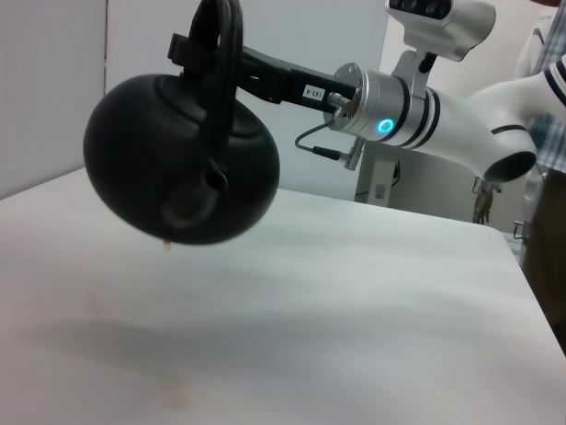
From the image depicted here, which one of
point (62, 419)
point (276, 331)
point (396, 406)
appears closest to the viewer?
point (62, 419)

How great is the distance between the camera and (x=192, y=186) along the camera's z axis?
329 millimetres

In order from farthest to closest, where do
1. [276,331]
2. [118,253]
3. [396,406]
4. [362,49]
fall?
[362,49] > [118,253] > [276,331] > [396,406]

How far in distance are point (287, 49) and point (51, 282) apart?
465mm

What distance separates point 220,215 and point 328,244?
0.314 m

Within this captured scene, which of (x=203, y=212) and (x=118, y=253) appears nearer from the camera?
(x=203, y=212)

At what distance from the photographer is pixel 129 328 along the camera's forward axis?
423mm

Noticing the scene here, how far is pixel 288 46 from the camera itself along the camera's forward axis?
78.1 cm

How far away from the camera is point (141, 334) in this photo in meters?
0.418

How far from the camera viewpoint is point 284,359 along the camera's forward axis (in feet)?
1.345

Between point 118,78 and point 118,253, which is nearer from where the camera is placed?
point 118,253

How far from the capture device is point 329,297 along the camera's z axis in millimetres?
513

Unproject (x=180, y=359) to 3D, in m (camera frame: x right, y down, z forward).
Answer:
(-0.072, 0.104, 0.395)

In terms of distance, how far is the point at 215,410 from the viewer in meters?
0.347

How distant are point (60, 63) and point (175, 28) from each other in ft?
0.559

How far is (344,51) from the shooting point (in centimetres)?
77.3

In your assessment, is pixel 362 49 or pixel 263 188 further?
pixel 362 49

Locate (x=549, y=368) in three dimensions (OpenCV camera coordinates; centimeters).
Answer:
(20.9, 12.3, 44.7)

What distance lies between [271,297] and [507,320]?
0.216 m

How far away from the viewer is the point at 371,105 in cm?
44.3

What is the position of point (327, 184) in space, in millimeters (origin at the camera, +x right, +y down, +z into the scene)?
(67, -42, 842)

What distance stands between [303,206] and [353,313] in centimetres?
29.2

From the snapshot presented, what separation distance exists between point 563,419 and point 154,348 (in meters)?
0.287
